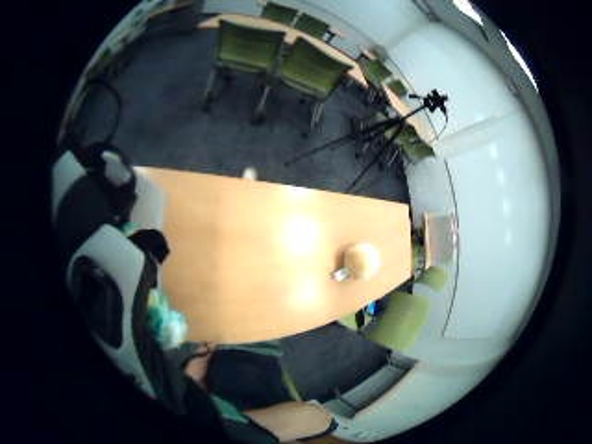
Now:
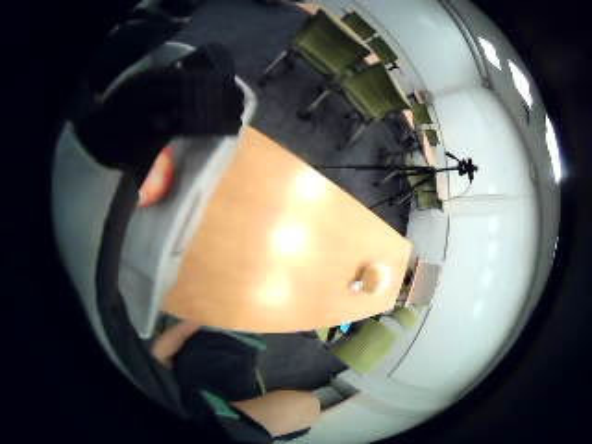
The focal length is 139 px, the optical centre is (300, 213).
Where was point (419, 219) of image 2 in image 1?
[416, 173]
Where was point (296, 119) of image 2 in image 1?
[251, 126]
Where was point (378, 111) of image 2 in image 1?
[324, 85]
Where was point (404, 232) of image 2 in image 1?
[405, 192]
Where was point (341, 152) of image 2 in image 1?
[309, 139]
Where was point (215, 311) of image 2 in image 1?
[204, 331]
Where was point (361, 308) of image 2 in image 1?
[364, 292]
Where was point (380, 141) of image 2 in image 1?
[347, 112]
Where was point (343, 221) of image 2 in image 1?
[296, 215]
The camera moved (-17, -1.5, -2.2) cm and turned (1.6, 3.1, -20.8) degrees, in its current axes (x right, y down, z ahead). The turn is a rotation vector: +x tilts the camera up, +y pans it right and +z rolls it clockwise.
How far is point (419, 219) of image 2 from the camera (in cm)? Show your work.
Match in image 1: (416, 173)
Lens distortion: too large to triangulate
Depth by eye ≈ 223.3 cm
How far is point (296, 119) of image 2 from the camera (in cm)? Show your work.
Match in image 1: (251, 126)
Lens distortion: too large to triangulate
Depth by eye ≈ 116.2 cm
